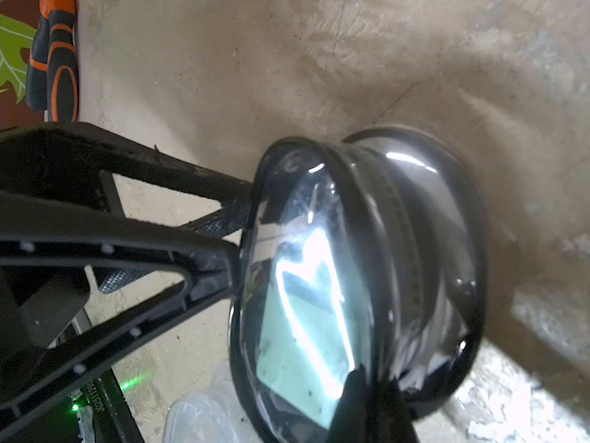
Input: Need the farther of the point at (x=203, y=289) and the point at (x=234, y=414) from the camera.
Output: The point at (x=234, y=414).
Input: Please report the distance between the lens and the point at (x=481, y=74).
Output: 0.09 meters.
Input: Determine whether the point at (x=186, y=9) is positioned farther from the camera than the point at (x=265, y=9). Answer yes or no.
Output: Yes.
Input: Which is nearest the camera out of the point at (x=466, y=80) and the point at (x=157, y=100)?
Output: The point at (x=466, y=80).
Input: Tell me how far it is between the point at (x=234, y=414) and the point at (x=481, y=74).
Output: 0.15 meters.
